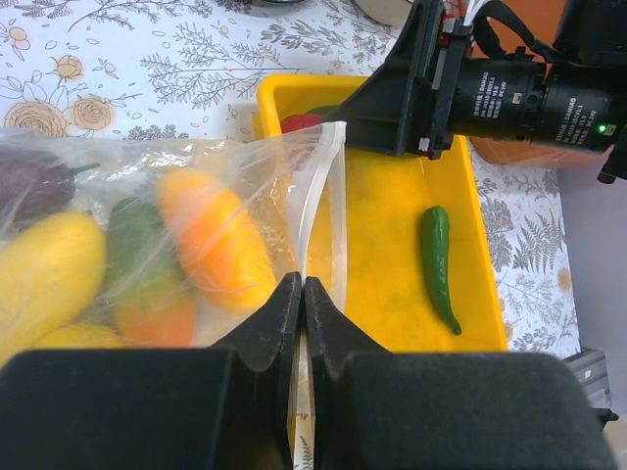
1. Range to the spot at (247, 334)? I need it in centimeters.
8.7 centimeters
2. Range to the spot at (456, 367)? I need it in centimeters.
3.3 centimeters
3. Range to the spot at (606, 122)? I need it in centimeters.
23.6 centimeters
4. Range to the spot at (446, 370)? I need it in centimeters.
3.3 centimeters
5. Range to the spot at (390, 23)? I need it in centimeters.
46.5 centimeters
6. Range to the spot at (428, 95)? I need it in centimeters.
27.6 centimeters
